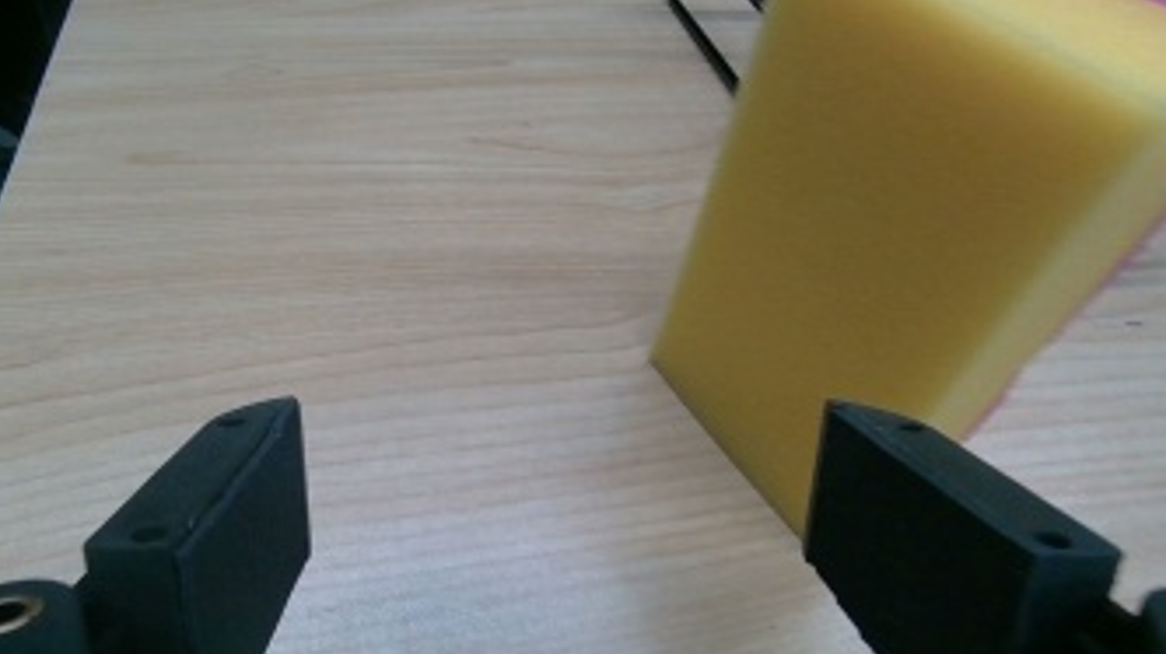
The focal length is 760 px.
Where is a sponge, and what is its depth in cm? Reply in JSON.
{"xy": [978, 131], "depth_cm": 11.2}
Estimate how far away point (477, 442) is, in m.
0.187
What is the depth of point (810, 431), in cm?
16.3
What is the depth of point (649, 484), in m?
0.183
